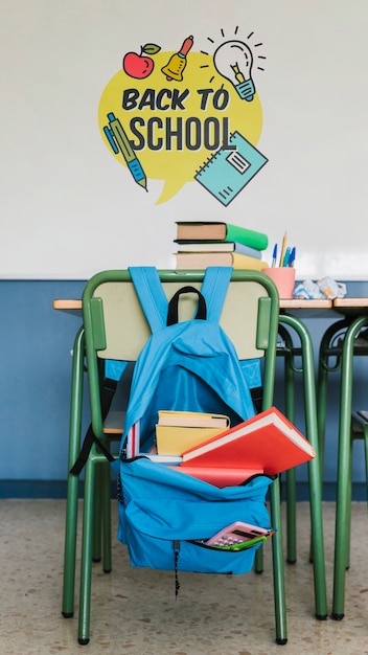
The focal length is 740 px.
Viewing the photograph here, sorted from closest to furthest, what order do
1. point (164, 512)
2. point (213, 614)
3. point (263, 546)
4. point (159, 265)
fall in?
point (164, 512)
point (213, 614)
point (263, 546)
point (159, 265)

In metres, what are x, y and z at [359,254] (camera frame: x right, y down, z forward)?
(0.68, -0.28, 2.87)

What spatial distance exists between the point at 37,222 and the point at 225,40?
3.33 ft

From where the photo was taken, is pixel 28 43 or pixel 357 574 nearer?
pixel 357 574

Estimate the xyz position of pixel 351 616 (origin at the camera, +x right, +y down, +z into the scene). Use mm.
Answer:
(417, 718, 1845)

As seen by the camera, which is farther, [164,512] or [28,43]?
[28,43]

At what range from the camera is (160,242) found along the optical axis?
289 cm

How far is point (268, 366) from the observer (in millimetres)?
1661

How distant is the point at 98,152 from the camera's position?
2920 mm

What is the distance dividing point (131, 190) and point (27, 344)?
0.75m

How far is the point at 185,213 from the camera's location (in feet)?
9.50

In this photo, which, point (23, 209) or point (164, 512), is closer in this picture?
point (164, 512)

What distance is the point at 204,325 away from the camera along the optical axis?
5.13 ft

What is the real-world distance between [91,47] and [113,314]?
1660 millimetres

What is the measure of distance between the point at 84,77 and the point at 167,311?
1656 mm

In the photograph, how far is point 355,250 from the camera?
2.87 meters

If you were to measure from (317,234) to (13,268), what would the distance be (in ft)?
3.96

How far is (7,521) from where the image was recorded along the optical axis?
8.91 feet

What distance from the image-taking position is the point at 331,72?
2.87 meters

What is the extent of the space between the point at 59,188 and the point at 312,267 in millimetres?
1041

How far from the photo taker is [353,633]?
1.75 metres

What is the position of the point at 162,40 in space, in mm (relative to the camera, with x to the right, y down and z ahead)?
(-83, -1111, 2877)

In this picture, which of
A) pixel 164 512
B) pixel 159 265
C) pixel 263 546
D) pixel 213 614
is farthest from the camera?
pixel 159 265
